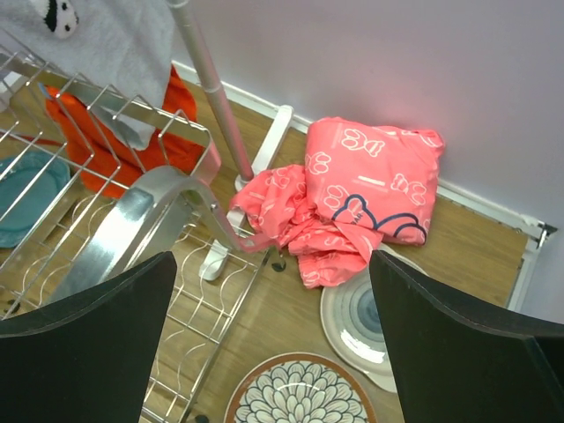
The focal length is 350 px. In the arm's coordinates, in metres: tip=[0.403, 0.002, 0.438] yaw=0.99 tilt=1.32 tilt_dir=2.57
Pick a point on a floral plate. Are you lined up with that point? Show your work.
Floral plate: at (296, 387)
Going straight down, the gripper lands at: (293, 345)
Offset right in the picture ≈ 0.003 m
Offset up in the picture ≈ -0.058 m
Picture right, in the arm's axes = (cos(yaw), sin(yaw)) = (cos(0.99), sin(0.99)) = (0.549, 0.836)
Picture up, in the arm's axes = (-sin(yaw), cos(yaw)) = (-0.836, 0.549)
Move = offset right * picture right + offset up * picture up = 0.003 * (0.549, 0.836) + (-0.058) * (-0.836, 0.549) = (0.050, -0.029) m
Goal = tip + move = (0.403, 0.002) + (0.050, -0.029) = (0.453, -0.027) m
Length of the move = sqrt(0.050^2 + (-0.029)^2) = 0.058 m
Lined up (within 0.02 m)? 0.058 >= 0.02, so no
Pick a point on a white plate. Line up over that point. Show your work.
White plate: at (349, 315)
Going straight down, the gripper lands at: (293, 345)
Offset right in the picture ≈ 0.087 m
Offset up in the picture ≈ 0.043 m
Picture right, in the arm's axes = (cos(yaw), sin(yaw)) = (cos(0.99), sin(0.99)) = (0.549, 0.836)
Picture up, in the arm's axes = (-sin(yaw), cos(yaw)) = (-0.836, 0.549)
Move = offset right * picture right + offset up * picture up = 0.087 * (0.549, 0.836) + 0.043 * (-0.836, 0.549) = (0.012, 0.096) m
Goal = tip + move = (0.403, 0.002) + (0.012, 0.096) = (0.415, 0.098) m
Length of the move = sqrt(0.012^2 + 0.096^2) = 0.097 m
Already lined up (within 0.02 m)? 0.097 >= 0.02, so no
